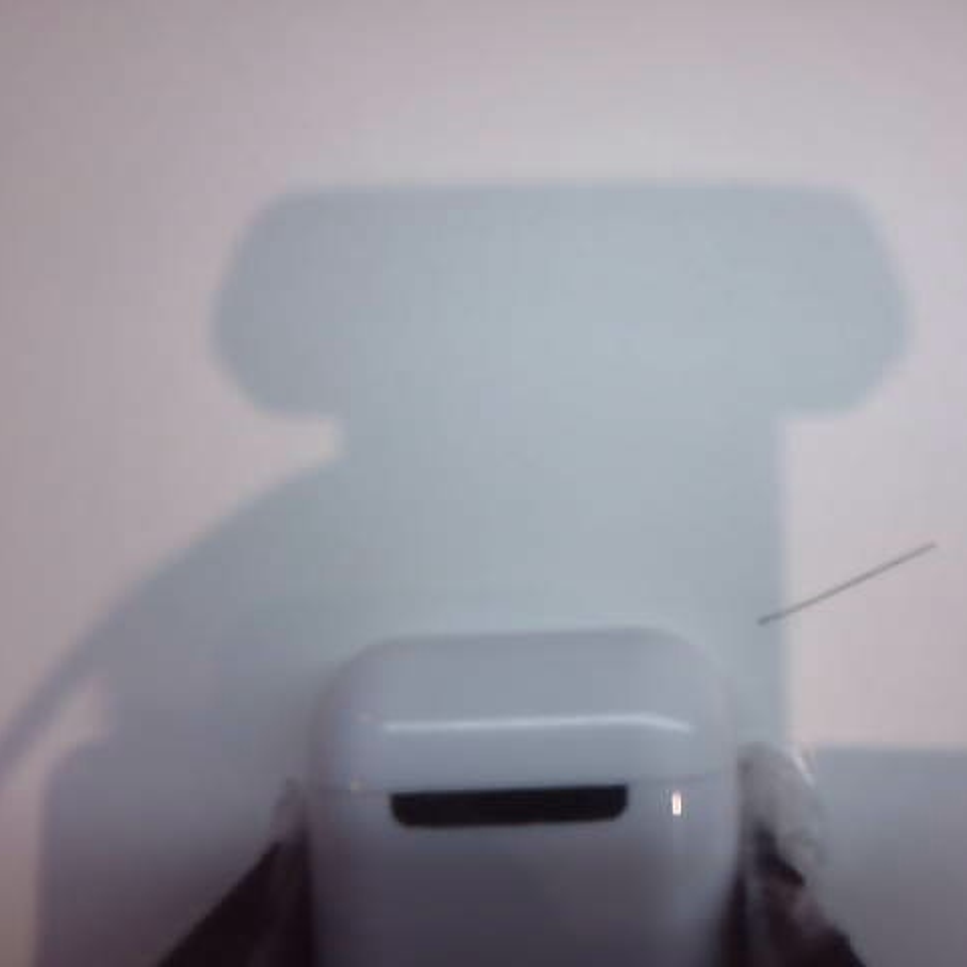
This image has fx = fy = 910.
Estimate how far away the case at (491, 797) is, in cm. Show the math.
True size ≈ 4.0 cm
Opposite edges: (309, 797), (736, 797)
Size in pixels = 736 - 309 = 427 px
Depth = focal length * true size / size in pixels = 910 * 4.0 / 427 = 8.5 cm
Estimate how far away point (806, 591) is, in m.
0.108
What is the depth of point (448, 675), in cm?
8.9
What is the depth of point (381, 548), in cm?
11.0
